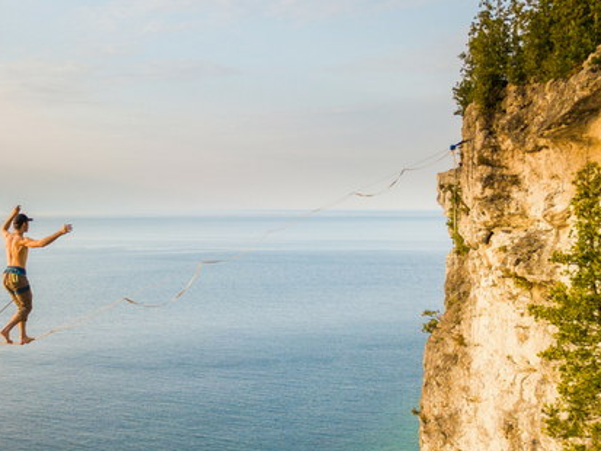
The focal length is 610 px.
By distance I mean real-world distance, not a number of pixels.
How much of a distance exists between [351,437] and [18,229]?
131ft

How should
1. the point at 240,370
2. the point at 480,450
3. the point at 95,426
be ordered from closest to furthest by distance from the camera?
the point at 480,450 < the point at 95,426 < the point at 240,370

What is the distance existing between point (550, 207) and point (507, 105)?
300 centimetres

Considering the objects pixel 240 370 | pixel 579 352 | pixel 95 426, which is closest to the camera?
pixel 579 352

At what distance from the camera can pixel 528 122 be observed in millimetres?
16003

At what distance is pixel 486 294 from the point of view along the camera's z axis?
18.3 metres

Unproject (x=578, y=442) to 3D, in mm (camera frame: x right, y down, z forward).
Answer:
(6320, 4987, 14646)

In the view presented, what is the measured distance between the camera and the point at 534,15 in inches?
643

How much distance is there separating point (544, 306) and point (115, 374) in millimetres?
54290

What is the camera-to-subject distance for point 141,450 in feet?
145

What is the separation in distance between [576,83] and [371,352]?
196ft

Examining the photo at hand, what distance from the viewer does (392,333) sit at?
79521 mm

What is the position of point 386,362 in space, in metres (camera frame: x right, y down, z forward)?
(9.07, 14.79, 66.89)

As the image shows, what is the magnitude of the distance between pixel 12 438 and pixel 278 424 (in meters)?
20.8

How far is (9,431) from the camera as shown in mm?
46806

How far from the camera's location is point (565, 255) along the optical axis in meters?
15.1

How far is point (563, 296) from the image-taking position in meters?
15.1

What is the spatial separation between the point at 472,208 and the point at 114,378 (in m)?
51.5

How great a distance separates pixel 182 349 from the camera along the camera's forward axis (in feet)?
239

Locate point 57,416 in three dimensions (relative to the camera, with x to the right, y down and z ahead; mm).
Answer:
(-20683, 16274, 50496)

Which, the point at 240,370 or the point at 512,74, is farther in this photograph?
the point at 240,370

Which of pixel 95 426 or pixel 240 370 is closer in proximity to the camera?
pixel 95 426
